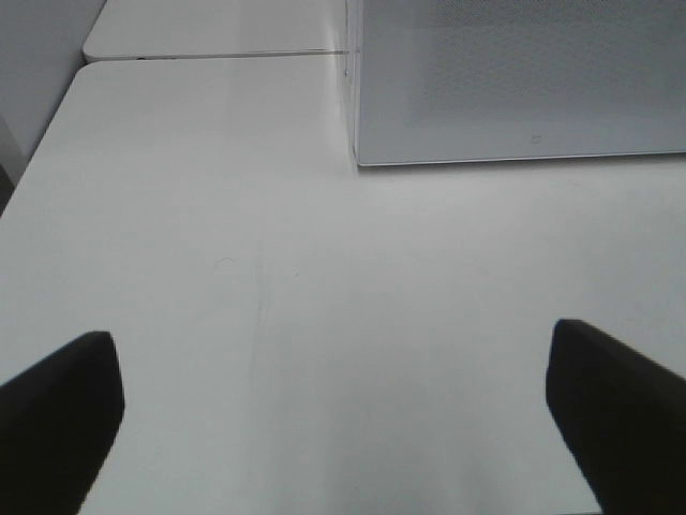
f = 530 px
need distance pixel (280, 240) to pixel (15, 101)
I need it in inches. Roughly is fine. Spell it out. Twelve inches
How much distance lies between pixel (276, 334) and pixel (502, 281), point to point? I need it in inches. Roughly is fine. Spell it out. Eight inches
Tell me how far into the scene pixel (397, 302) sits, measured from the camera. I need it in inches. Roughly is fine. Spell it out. Seventeen inches
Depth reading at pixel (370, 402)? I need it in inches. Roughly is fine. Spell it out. Fifteen inches
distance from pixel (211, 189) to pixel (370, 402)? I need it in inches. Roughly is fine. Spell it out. Eleven inches
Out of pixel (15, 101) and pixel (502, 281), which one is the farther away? Pixel (15, 101)
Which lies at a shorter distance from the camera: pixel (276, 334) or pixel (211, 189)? Pixel (276, 334)
